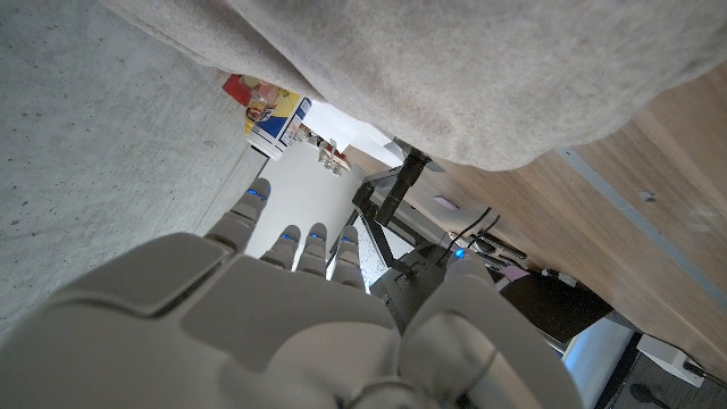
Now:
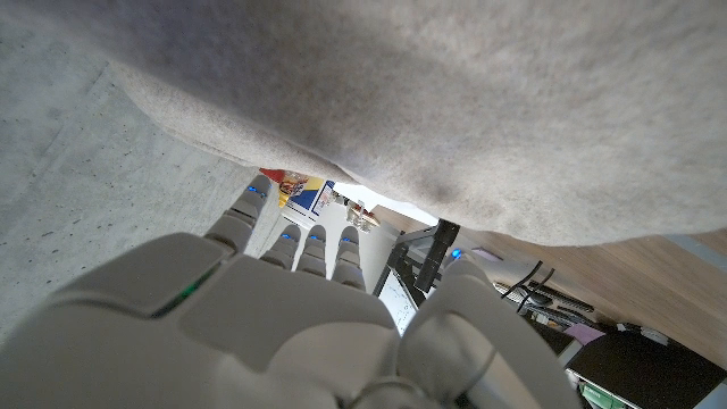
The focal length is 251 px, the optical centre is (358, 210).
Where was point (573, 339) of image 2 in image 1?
[503, 276]
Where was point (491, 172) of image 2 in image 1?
[438, 68]
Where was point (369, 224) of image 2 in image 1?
[340, 167]
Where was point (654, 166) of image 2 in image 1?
[562, 50]
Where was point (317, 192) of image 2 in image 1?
[286, 120]
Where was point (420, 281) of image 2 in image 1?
[381, 216]
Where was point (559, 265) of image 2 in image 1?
[503, 210]
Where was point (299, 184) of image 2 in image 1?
[266, 109]
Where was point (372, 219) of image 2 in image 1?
[343, 162]
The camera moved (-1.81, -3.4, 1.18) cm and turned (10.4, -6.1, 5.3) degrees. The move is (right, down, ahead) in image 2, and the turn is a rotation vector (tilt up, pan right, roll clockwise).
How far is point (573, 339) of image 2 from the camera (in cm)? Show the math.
Match in image 1: (503, 276)
Lens distortion: small, but non-square pixels can throw off triangulation
Estimated depth ≈ 56.8 cm
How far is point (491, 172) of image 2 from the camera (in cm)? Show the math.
Match in image 1: (438, 68)
Lens distortion: small, but non-square pixels can throw off triangulation
Estimated depth ≈ 14.2 cm
